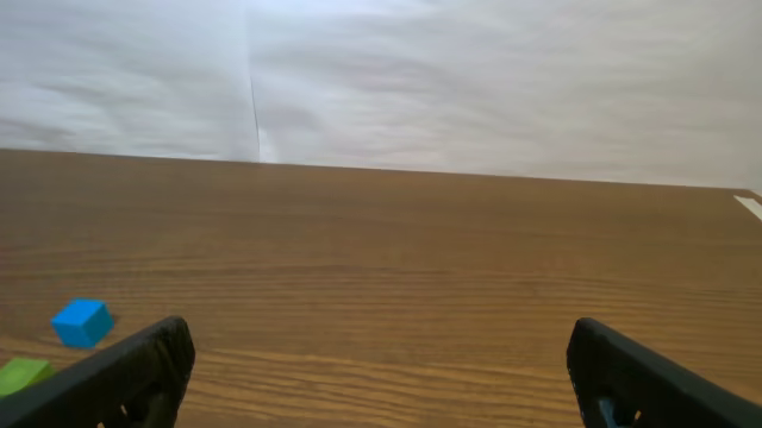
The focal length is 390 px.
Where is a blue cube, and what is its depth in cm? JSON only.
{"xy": [82, 321], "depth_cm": 30.7}
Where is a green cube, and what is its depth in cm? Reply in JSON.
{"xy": [22, 375], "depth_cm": 26.0}
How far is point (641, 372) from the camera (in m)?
0.071
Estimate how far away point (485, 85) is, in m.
0.572
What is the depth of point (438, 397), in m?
0.286
